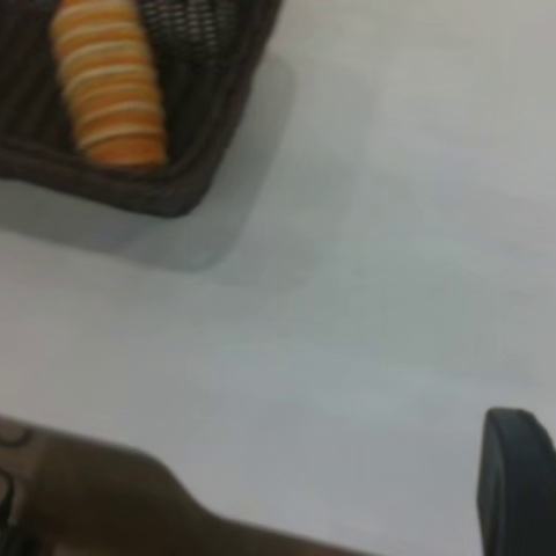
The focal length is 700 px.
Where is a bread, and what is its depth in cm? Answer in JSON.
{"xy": [111, 81], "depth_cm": 46.4}
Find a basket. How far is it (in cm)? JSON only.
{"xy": [204, 139], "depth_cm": 40.3}
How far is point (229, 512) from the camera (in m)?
0.403
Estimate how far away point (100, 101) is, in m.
0.460
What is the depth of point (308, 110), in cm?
52.8
